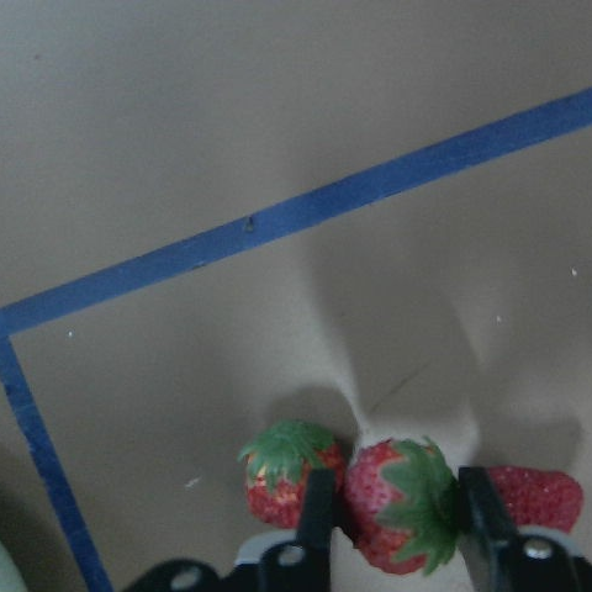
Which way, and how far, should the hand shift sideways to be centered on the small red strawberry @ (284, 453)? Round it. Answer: Left by 3 cm
